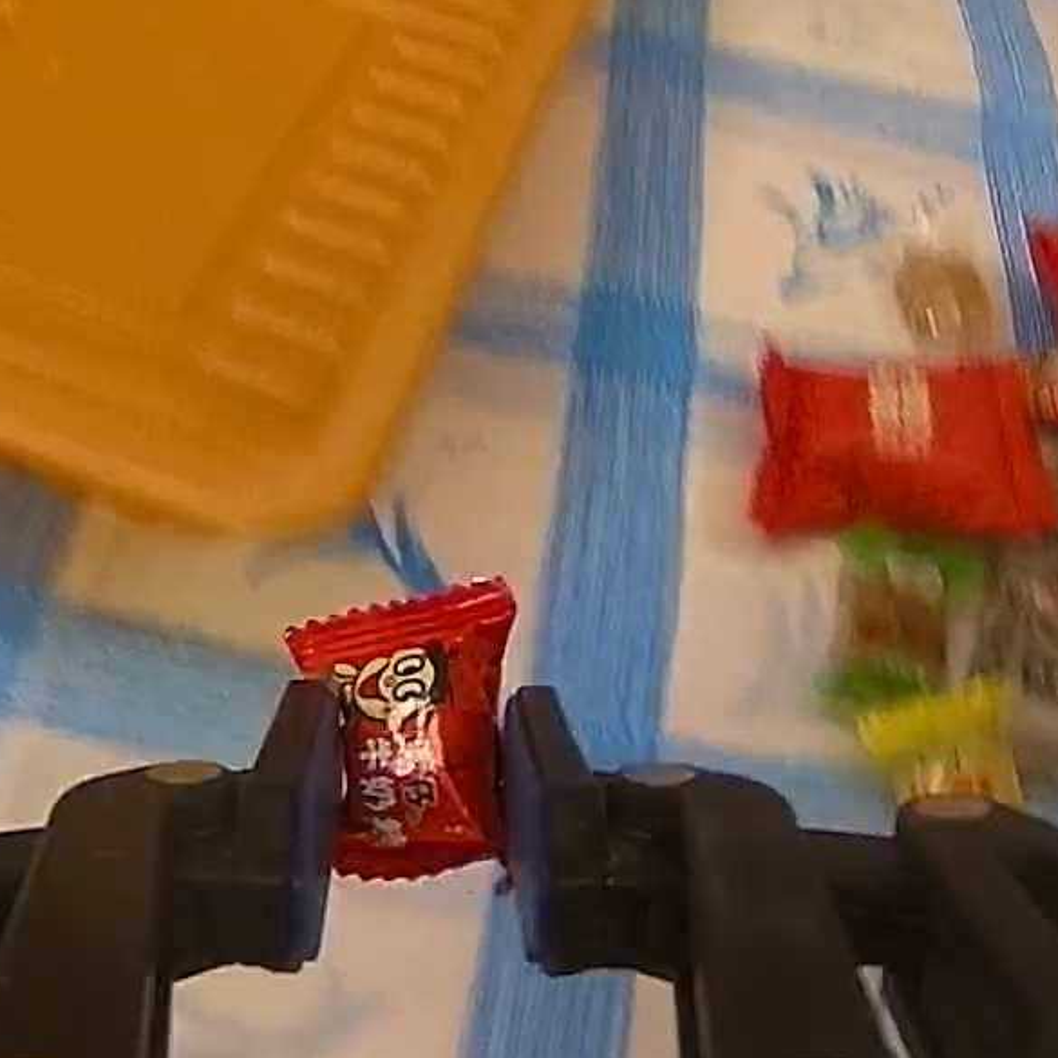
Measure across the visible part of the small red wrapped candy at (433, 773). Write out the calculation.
Actual size ~ 3.2 cm
Opposite edges: (395, 601), (455, 870)
Apparent size = sqrt((455 - 395)**2 + (870 - 601)**2) = 276 px
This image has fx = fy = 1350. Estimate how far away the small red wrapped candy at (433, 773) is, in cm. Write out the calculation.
Depth = focal length * actual size / apparent size = 1350 * 3.2 / 276 = 15.7 cm
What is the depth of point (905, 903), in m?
0.087
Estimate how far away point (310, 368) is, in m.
0.294
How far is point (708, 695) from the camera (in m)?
0.255
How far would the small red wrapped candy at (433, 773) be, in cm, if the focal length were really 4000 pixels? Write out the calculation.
Depth = focal length * actual size / apparent size = 4000 * 3.2 / 276 = 46.4 cm
